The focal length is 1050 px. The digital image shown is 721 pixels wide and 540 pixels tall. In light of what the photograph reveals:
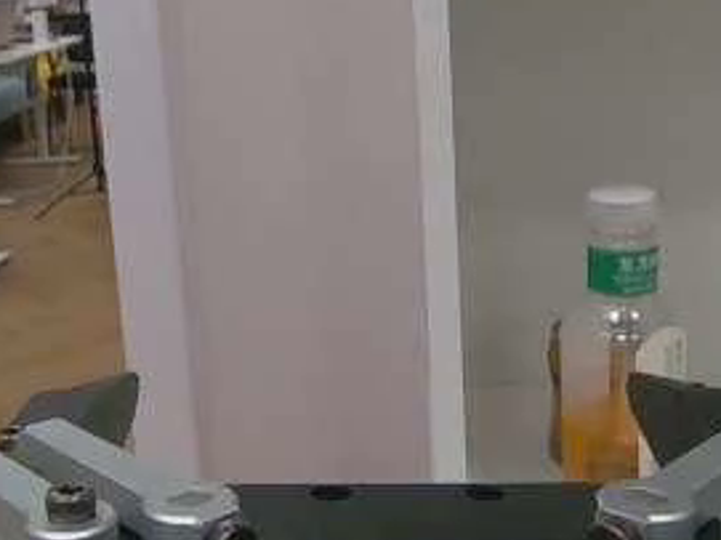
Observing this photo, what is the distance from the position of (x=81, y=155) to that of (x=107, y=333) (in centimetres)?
284.2

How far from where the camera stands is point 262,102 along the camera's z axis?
802 millimetres

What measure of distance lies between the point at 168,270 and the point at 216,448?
0.161m

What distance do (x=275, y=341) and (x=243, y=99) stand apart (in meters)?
0.200

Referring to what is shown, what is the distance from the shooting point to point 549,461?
73.9 cm

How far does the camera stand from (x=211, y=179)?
0.823 m

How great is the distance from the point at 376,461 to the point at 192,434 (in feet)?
0.503

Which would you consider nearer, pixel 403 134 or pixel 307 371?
pixel 403 134

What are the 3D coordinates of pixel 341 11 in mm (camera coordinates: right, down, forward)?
(-14, -194, 776)

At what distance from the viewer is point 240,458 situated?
89.7cm

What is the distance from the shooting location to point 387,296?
845 millimetres

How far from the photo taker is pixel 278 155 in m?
0.814

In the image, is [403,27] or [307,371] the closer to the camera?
[403,27]

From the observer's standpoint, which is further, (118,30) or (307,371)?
(307,371)

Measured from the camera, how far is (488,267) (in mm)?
825

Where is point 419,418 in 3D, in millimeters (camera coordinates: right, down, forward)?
(47, 120, 876)

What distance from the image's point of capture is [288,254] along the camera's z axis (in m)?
0.839

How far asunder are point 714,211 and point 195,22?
42.1cm

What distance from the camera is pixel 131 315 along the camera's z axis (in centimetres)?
85.3

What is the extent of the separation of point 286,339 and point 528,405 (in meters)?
0.198

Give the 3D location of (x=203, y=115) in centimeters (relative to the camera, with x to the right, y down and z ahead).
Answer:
(-12.2, -12.0, 80.7)
